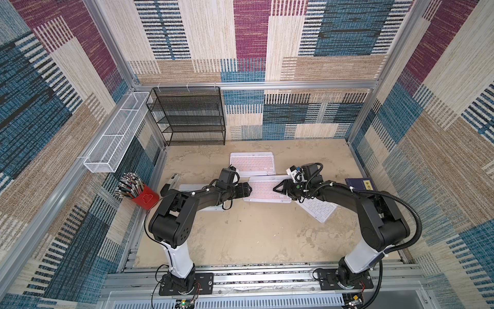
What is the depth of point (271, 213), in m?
0.936
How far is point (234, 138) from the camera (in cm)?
125.5
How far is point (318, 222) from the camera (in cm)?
90.1
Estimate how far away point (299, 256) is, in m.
0.814
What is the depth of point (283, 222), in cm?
90.3
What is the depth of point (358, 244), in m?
0.584
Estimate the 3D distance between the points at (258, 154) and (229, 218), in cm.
40.5
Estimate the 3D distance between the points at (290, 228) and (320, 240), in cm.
13.6
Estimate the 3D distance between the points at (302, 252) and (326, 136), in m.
0.748
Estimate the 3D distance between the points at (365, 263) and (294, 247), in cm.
31.1
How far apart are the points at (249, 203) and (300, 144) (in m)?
0.518
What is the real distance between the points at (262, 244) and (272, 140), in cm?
65.7
